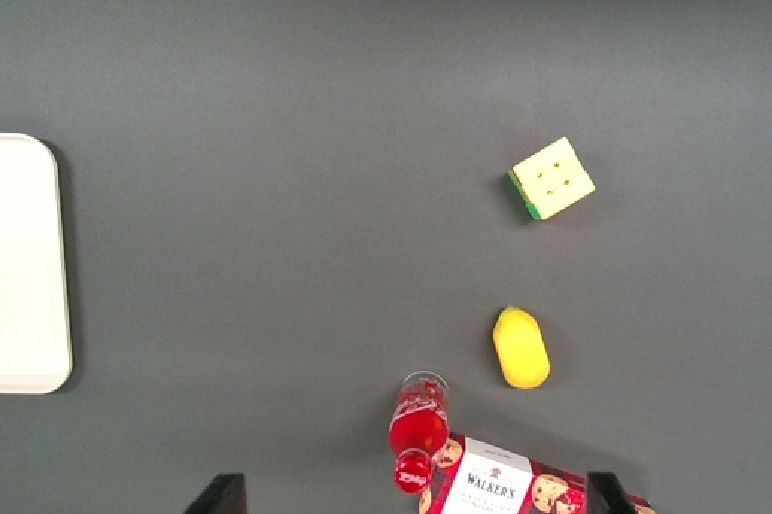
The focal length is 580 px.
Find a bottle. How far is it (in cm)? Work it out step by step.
Location: (418, 426)
Endpoints: (391, 424), (445, 440)
Span in the image = √((445 − 391)² + (440 − 424)²) = 56 px
Real span ≈ 4.9 cm
Depth = focal length × real span ÷ span in the image = 580 × 4.9 ÷ 56 = 50.8 cm
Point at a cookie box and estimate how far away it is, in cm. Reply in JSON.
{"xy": [494, 493], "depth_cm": 58.7}
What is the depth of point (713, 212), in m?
0.59
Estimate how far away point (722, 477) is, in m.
0.63
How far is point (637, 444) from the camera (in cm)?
62.3
